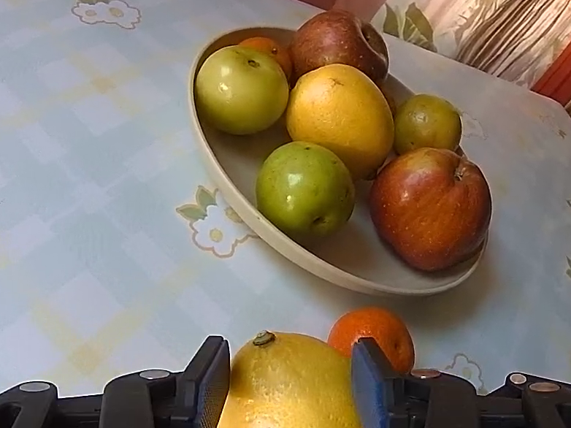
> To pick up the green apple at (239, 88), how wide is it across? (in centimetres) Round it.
Just about 5 cm.
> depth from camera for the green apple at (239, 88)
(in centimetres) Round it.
Around 26 cm.
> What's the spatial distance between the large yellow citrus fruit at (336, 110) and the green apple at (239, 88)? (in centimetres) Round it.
approx 5 cm
